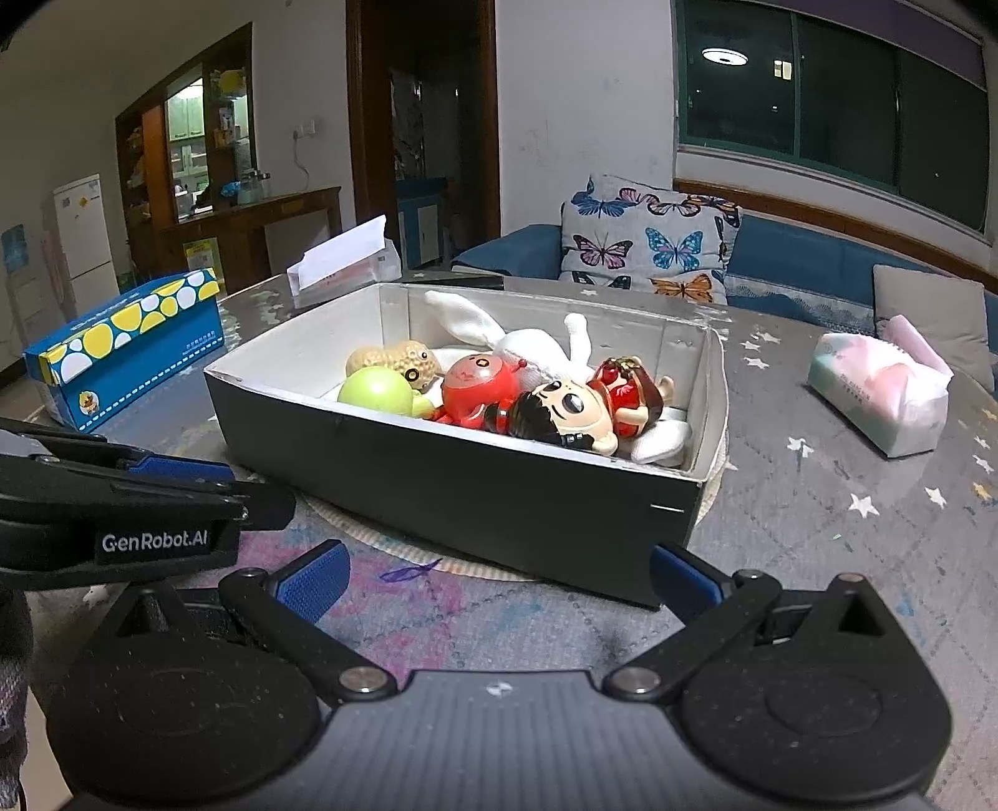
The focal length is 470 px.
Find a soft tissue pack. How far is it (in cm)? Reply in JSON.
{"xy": [889, 387], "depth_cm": 25.7}
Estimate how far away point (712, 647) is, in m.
0.062
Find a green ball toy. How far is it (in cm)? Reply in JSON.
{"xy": [382, 390], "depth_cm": 26.5}
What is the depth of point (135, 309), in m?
0.344
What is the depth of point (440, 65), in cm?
289.0
